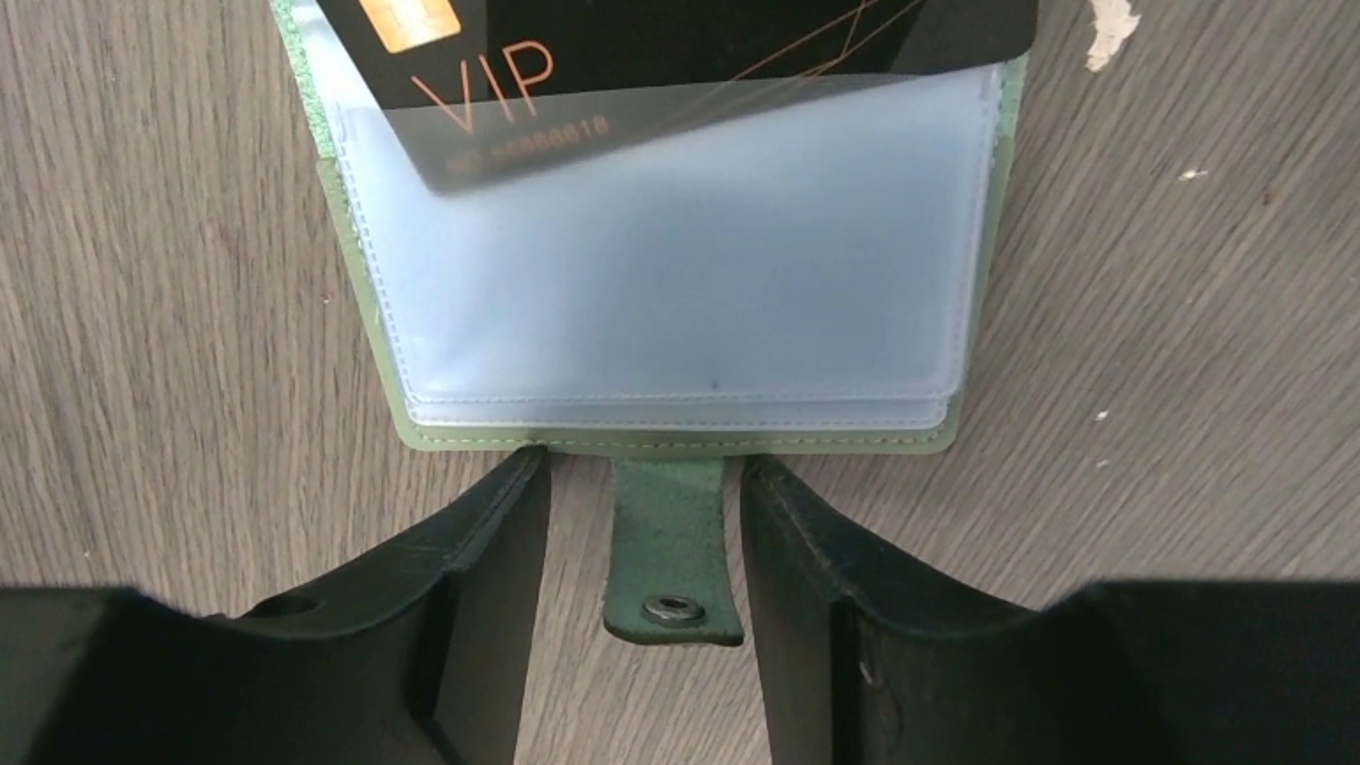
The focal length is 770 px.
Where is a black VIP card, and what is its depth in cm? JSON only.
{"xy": [546, 50], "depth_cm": 9.9}
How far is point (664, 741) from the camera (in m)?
0.204
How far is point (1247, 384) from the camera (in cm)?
13.2
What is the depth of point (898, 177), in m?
0.108
